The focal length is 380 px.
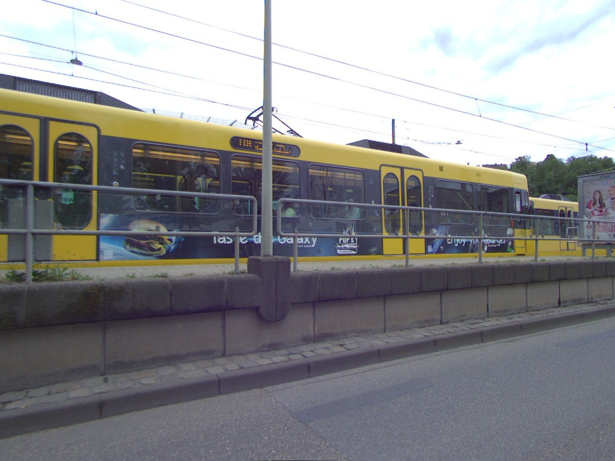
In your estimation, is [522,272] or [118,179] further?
[522,272]

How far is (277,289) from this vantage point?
14.7 feet

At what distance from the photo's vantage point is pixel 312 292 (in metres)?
4.68

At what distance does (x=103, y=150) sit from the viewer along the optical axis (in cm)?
578

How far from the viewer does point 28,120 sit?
5324 mm

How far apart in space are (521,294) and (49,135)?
8.48 m

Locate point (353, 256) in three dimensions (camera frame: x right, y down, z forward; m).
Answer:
(1.00, 0.54, 8.34)

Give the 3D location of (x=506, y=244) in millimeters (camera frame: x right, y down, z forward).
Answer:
(5891, 387, 11403)

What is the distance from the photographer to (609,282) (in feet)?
30.5

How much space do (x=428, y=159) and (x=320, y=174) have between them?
279 cm

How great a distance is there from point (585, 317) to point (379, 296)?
15.6 feet

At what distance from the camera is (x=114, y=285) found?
3509 mm

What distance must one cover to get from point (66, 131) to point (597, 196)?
44.6ft

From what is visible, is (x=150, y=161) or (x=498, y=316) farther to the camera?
(x=150, y=161)

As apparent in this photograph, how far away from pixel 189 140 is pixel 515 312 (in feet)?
21.2

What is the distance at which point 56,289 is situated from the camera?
3233mm

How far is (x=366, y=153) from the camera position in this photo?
8659 millimetres

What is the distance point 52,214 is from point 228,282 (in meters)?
1.78

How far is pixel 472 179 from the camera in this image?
10745 millimetres

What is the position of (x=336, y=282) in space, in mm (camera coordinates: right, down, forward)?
(366, 646, 4847)

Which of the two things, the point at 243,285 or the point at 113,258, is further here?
the point at 113,258

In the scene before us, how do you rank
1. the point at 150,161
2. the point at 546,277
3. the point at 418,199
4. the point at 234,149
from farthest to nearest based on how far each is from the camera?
the point at 418,199 > the point at 150,161 > the point at 546,277 > the point at 234,149

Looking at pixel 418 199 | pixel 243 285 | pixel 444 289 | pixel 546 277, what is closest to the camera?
pixel 243 285
